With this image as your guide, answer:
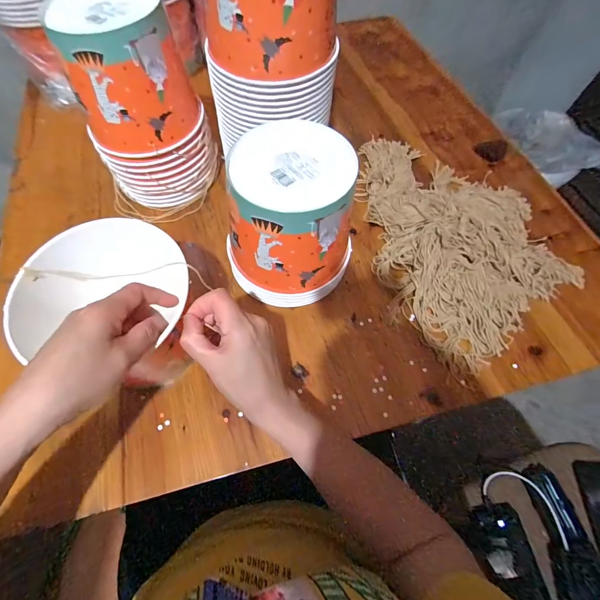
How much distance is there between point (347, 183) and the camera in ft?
1.009

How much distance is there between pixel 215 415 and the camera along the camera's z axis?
0.366m

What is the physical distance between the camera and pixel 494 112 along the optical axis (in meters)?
1.144

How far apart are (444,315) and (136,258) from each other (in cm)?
36.8

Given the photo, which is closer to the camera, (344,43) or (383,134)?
(383,134)

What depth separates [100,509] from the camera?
323mm

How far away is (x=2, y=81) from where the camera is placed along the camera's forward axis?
63.9 centimetres

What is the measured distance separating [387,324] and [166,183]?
1.208 ft

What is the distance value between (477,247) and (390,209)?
12.3cm

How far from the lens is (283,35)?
0.322 metres

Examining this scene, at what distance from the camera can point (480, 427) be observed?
2.138 feet

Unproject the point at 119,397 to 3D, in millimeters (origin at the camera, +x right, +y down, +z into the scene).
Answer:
(-214, 115, 367)

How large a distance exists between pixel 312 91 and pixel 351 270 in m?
0.236

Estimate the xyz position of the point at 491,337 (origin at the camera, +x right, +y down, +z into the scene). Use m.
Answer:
(0.232, 0.045, 0.418)

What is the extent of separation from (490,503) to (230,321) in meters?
0.605

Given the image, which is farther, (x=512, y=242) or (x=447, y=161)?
(x=447, y=161)

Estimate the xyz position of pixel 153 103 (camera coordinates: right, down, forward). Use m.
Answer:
(-0.176, -0.234, 0.365)

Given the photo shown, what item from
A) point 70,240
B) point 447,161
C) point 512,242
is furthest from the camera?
point 447,161

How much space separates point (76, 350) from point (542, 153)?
1254 millimetres

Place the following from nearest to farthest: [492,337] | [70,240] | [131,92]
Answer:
[70,240]
[131,92]
[492,337]

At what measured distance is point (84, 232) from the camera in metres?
0.304

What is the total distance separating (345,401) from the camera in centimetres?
38.3

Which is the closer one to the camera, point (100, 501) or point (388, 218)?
point (100, 501)
